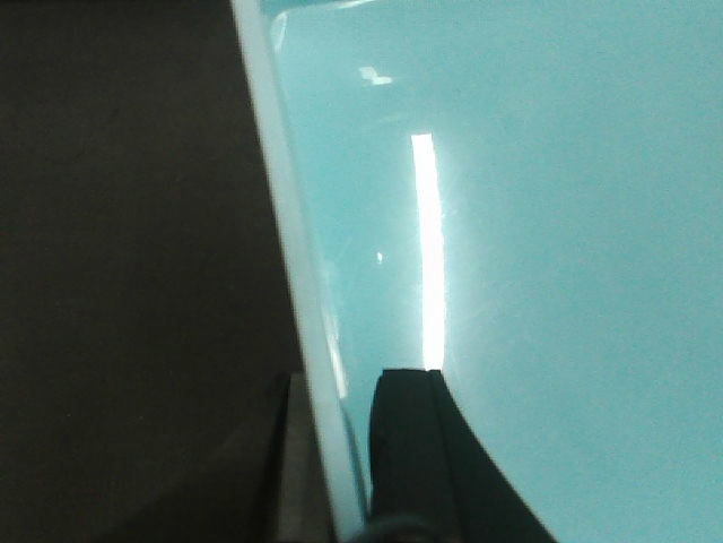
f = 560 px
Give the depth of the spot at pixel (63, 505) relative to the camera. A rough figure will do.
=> Depth: 40 cm.
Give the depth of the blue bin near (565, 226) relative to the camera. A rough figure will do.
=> Depth: 19 cm.
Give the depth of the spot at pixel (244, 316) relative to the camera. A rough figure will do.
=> Depth: 49 cm.
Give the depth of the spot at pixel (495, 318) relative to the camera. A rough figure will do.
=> Depth: 18 cm.
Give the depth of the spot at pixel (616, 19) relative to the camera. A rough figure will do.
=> Depth: 22 cm.
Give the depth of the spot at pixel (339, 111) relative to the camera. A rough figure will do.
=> Depth: 19 cm.
